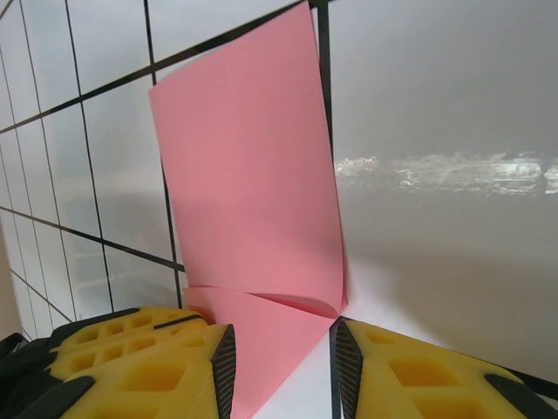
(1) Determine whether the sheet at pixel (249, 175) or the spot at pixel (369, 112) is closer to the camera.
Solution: the spot at pixel (369, 112)
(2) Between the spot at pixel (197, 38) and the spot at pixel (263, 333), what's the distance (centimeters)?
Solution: 12.4 cm
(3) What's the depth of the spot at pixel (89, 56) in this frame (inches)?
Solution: 8.4 in
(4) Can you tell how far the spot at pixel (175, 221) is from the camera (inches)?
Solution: 6.9 in
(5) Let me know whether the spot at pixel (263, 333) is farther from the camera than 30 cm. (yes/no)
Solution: no
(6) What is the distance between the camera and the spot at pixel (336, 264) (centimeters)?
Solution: 11.2 cm
